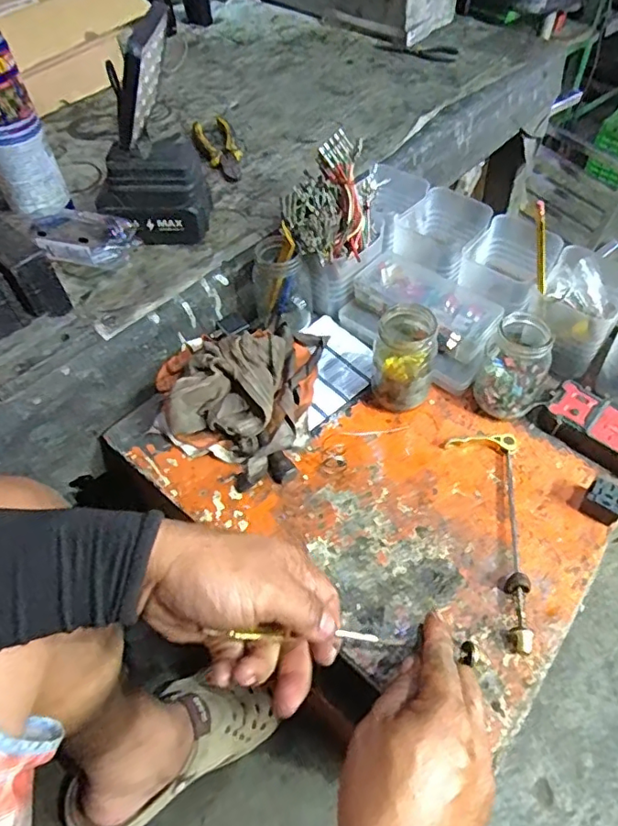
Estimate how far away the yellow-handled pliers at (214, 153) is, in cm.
75.7
